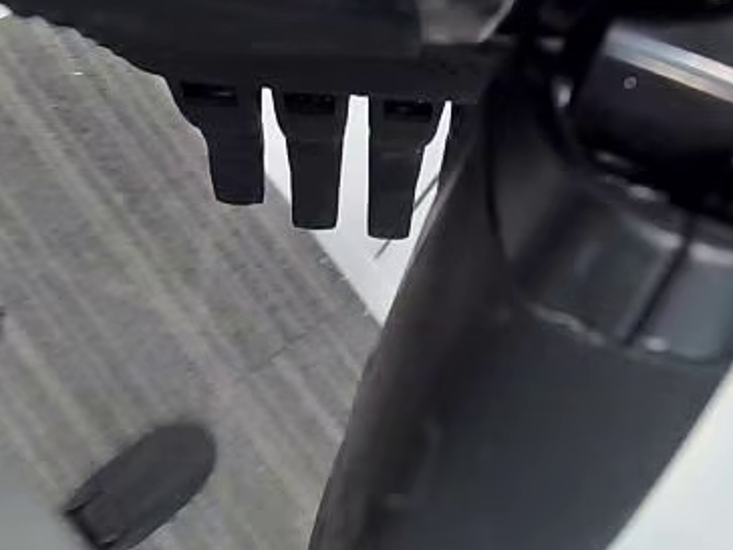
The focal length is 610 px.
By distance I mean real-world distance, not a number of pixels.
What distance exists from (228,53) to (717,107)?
0.158 feet

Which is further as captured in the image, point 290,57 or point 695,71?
point 290,57

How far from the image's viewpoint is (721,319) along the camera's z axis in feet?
0.18

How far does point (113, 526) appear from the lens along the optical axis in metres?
0.55

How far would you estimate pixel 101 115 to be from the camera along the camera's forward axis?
627mm

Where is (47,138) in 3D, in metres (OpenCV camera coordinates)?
(-0.310, -0.135, 0.610)

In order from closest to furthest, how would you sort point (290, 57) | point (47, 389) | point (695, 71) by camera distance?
point (695, 71), point (290, 57), point (47, 389)

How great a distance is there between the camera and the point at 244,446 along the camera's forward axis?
0.59 m

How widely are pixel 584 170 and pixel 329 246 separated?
0.61 m

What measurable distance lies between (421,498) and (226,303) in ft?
1.85

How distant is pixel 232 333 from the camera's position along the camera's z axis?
2.012ft

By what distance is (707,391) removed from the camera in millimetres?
59

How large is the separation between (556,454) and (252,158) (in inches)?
3.86

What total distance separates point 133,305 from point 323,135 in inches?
20.44

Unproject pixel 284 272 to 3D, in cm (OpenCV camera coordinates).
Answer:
(-8.4, -0.3, 63.8)

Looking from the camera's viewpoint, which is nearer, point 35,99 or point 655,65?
point 655,65

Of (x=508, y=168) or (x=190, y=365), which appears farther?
(x=190, y=365)

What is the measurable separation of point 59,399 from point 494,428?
58.5 cm

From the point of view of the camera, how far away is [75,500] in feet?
1.82

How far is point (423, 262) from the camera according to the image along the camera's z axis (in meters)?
0.07

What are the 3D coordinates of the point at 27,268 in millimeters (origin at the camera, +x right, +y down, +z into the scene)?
(-308, -7, 582)

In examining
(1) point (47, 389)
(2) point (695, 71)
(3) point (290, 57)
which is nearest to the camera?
(2) point (695, 71)

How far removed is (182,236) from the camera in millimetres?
621
